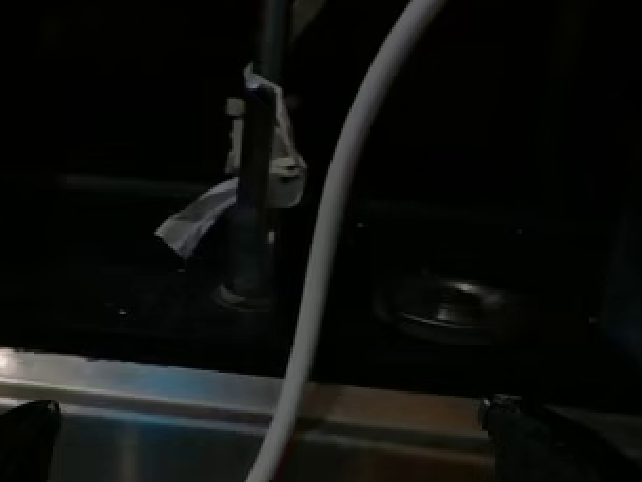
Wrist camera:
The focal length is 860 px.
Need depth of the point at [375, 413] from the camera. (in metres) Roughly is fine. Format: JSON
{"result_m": 0.38}
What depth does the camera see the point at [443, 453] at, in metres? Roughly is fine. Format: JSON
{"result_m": 0.37}
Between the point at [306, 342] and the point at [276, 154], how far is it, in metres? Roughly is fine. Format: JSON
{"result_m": 0.08}
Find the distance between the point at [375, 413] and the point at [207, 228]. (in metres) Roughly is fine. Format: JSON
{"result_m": 0.11}
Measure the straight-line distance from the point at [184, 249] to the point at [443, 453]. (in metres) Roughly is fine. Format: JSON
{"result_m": 0.15}
